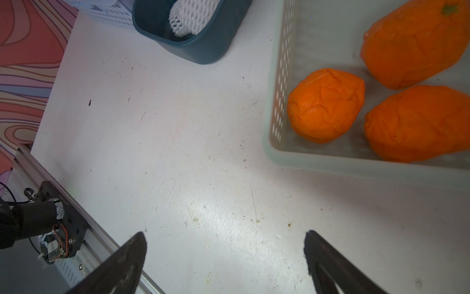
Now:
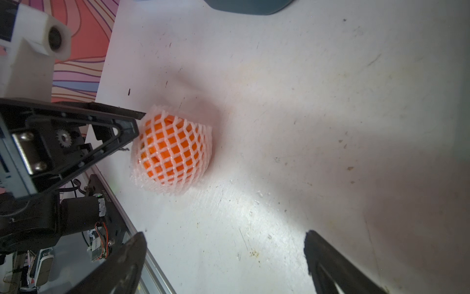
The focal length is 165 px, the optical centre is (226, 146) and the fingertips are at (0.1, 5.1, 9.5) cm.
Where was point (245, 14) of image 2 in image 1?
[189, 60]
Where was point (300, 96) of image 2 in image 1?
[221, 118]
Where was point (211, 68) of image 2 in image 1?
[166, 93]
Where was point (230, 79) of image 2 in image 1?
[180, 103]
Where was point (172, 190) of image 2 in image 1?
[134, 185]
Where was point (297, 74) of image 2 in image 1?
[220, 105]
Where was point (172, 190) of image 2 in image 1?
[135, 185]
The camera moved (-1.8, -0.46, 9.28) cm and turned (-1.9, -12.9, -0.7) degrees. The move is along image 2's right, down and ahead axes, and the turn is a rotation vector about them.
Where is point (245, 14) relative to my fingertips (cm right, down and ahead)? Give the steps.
Match in image 1: (189, 60)
Lens distortion: small
With the camera's turn undone = (189, 60) rotated by (1.9, 12.9, 0.7) degrees = (228, 55)
Disparity in y = 55 − 14 = 41 px
Pixels from centre = 55 − 146 = -91 px
Depth = (focal length × move down − pixels from centre × move ahead) / disparity = (165 × (-0.46) − (-91) × 9.28) / 41 = (-75.9 − (-844.48)) / 41 = 768.58 / 41 = 18.7 cm
Right of the camera ≈ 2.2 cm
Down from the camera ≈ -14.0 cm
From the fingertips = (right, down, depth) − fingertips = (2.2, -14.0, 18.7) − (0.1, 5.1, 9.5) = (2.1, -19.1, 9.2) cm
Is that point where the fingertips would close? no
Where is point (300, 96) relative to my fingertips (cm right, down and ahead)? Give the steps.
Match in image 1: (221, 118)
Lens distortion: small
With the camera's turn undone = (221, 118) rotated by (1.9, 12.9, 0.7) degrees = (259, 112)
Disparity in x = 259 − 300 = -41 px
Pixels from centre = 259 − 226 = 33 px
Depth = (focal length × move right − pixels from centre × move ahead) / disparity = (165 × (-1.8) − 33 × 9.28) / (-41) = (-297 − 306.24) / (-41) = -603.24 / (-41) = 14.7 cm
Right of the camera ≈ 6.6 cm
Down from the camera ≈ -4.2 cm
From the fingertips = (right, down, depth) − fingertips = (6.6, -4.2, 14.7) − (0.1, 5.1, 9.5) = (6.5, -9.3, 5.2) cm
Is that point where the fingertips would close? no
